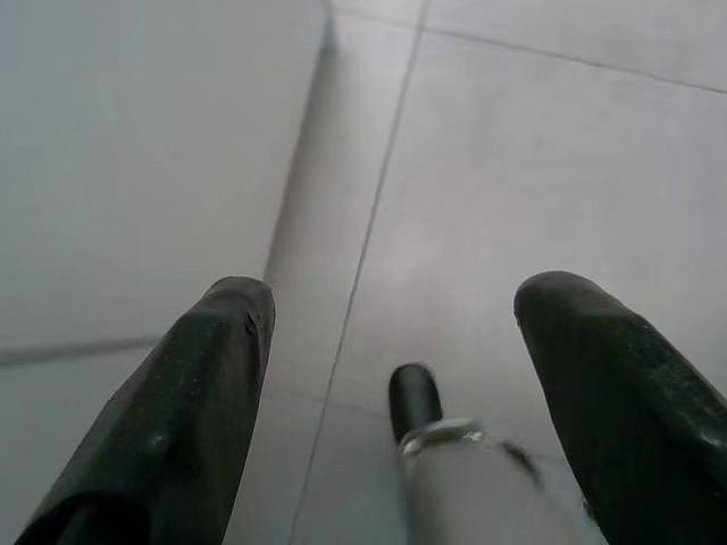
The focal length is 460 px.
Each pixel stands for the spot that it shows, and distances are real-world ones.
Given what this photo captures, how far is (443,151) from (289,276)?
287 millimetres

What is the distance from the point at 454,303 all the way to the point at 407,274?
0.078 metres

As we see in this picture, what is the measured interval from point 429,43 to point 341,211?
28.8cm

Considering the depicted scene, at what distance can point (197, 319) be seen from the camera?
75 mm

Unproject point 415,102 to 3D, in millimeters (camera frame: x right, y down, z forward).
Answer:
(70, -249, 681)

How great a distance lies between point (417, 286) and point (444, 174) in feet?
0.550

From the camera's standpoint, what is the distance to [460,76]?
2.243ft

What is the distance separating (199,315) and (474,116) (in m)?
0.670

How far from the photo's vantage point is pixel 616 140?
0.671 metres

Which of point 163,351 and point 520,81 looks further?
point 520,81

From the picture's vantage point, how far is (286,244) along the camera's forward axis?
2.172 feet

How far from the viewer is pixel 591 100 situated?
677mm

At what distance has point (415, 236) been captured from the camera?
2.168 feet

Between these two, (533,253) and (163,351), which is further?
(533,253)

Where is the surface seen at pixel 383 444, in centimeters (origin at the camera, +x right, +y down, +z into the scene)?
(2.2, 23.7, 63.3)

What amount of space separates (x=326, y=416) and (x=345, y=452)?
5.5 centimetres

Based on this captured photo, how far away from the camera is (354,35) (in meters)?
0.693

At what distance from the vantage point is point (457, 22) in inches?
27.28

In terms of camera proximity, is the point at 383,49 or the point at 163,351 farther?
the point at 383,49

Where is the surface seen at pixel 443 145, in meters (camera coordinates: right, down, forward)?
(0.111, -0.183, 0.673)

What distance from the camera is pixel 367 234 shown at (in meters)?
0.663
